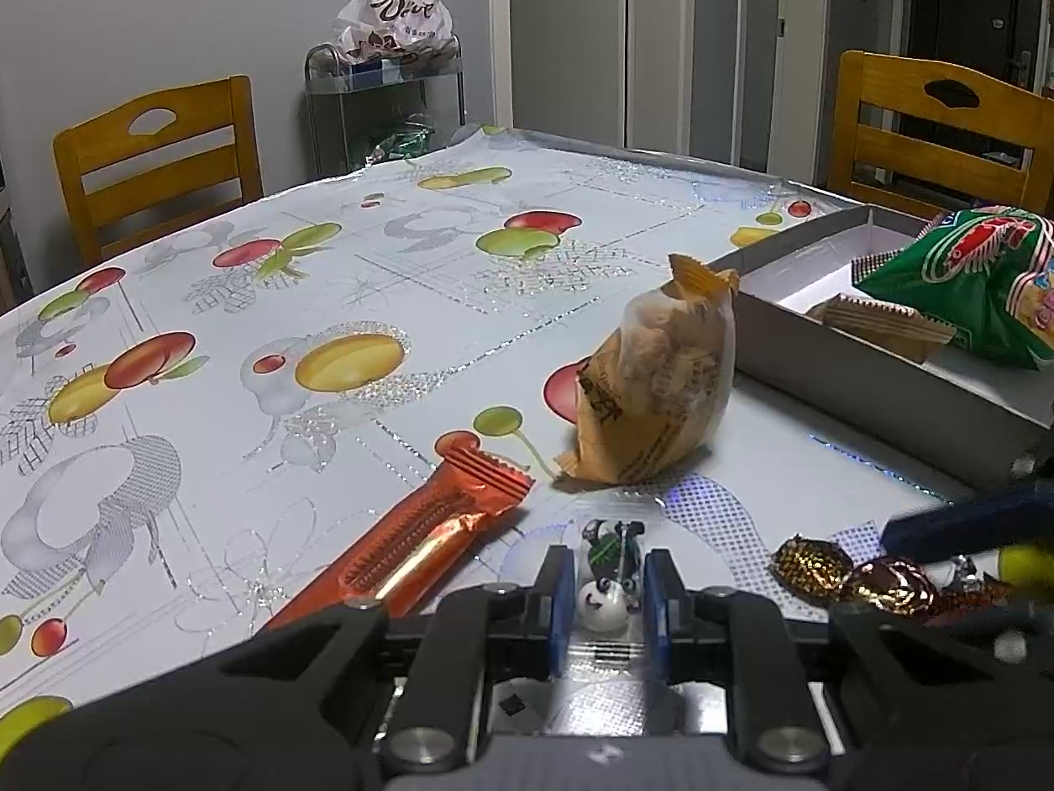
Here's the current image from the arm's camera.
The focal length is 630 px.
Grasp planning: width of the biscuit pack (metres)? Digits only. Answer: 0.047
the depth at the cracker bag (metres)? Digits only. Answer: 0.232
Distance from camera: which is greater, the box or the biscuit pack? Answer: box
